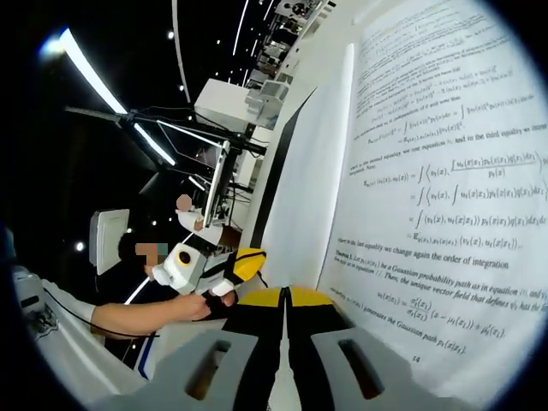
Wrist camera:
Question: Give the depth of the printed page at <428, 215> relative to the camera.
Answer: ~1.9 in

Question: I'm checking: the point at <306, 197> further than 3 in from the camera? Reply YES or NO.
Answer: YES

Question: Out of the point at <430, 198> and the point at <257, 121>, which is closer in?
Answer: the point at <430, 198>

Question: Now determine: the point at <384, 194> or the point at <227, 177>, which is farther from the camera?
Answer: the point at <227, 177>

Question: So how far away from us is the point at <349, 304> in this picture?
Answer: ~2.9 in

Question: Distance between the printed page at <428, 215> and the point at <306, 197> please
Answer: ~4.8 in

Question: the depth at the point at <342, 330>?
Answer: ~2.5 in

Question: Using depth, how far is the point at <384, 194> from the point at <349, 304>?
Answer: ~2.1 in

